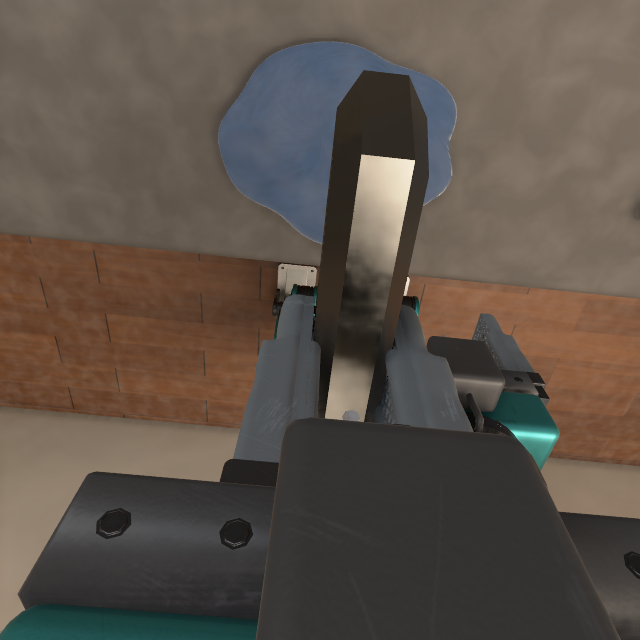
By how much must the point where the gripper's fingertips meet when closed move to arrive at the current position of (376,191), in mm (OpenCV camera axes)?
(4, -34, -57)

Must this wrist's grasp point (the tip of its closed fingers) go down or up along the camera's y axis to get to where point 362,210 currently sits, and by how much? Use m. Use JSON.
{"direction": "up", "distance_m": 0.030}

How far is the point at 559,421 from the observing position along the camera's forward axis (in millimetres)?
1595

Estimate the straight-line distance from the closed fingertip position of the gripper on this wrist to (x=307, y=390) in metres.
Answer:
0.053

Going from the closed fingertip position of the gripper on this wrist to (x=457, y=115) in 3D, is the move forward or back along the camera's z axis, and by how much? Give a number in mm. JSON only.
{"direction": "forward", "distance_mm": 278}

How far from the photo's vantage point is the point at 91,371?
1545 millimetres

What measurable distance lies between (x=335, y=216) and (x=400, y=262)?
0.80 inches

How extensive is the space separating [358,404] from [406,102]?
0.083 metres

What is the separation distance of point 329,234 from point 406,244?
0.020 metres

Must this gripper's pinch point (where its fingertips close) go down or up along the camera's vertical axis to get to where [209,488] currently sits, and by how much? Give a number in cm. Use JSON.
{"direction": "down", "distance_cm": 2.2}

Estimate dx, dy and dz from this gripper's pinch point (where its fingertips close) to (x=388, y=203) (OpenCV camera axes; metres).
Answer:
(0.007, -0.032, -0.056)

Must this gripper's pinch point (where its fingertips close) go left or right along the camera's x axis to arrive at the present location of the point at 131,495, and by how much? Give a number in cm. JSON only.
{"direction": "left", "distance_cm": 3.9}

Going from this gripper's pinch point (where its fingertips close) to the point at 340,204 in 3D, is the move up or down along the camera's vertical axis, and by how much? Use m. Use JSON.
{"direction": "up", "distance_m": 0.033}

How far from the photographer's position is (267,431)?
9.4 centimetres

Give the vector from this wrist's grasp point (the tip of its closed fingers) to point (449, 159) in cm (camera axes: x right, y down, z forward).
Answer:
(12.5, -17.1, 29.5)

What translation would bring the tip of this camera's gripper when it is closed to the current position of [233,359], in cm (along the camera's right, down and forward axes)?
(-30.5, 13.1, 134.0)

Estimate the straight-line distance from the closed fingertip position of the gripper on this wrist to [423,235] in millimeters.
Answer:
374

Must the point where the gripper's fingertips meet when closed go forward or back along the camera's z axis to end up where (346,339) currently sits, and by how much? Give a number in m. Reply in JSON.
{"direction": "back", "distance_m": 0.038}

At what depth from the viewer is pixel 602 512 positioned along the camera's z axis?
149.9 cm

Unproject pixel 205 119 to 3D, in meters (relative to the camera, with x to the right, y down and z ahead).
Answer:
(-0.117, -0.204, 0.445)
